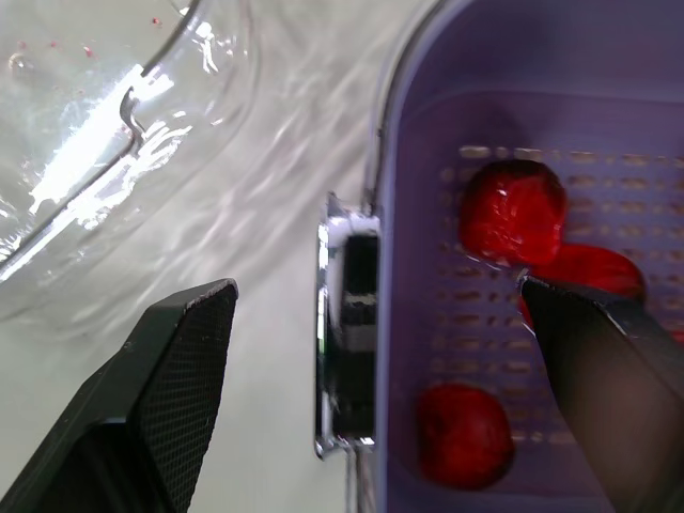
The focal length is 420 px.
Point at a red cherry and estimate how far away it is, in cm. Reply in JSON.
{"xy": [514, 207], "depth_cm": 11.2}
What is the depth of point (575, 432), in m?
0.079
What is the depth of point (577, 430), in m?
0.078
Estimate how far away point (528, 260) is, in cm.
12.1
